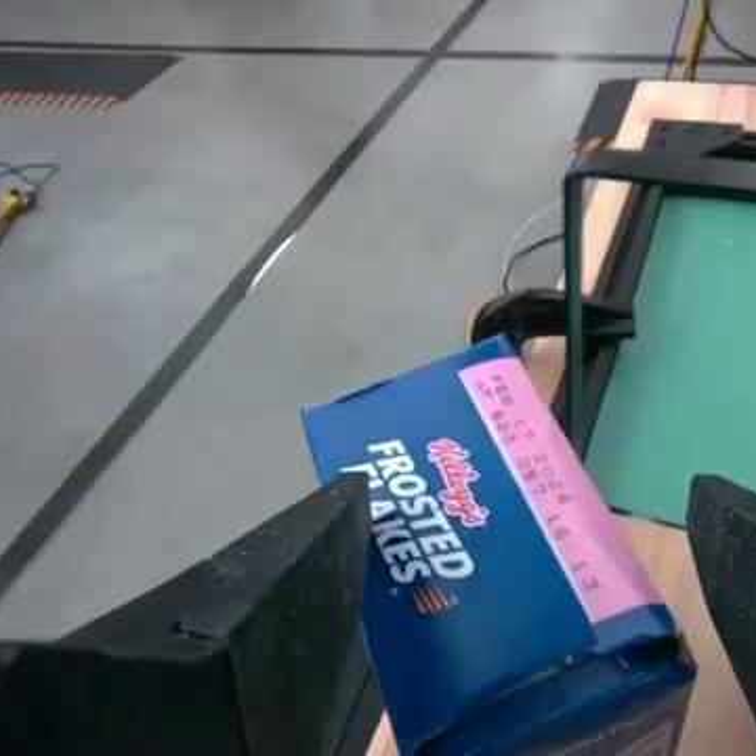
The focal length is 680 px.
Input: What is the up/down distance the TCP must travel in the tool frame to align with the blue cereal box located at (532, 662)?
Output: In the gripper frame, the vertical correction needed to align with the blue cereal box located at (532, 662) is 0.5 inches down.
